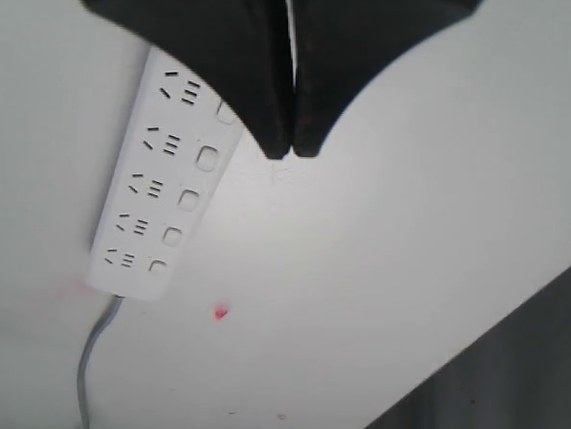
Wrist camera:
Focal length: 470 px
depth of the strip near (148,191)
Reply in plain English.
It's roughly 351 mm from the lens.
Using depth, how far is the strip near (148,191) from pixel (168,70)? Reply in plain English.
Roughly 98 mm.
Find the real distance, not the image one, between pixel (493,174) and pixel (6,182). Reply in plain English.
They're about 394 mm apart.
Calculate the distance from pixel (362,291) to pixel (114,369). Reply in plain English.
Straight line: 314 mm.
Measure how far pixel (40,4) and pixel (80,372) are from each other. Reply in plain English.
roughly 420 mm
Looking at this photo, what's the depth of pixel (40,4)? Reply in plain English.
The depth is 296 mm.
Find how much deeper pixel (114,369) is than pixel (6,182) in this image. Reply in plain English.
By about 185 mm.
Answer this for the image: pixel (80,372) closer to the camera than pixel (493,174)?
no
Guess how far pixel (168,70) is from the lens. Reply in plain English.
It's 290 mm away.
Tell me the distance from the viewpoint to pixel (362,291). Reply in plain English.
Estimated at 488 mm.
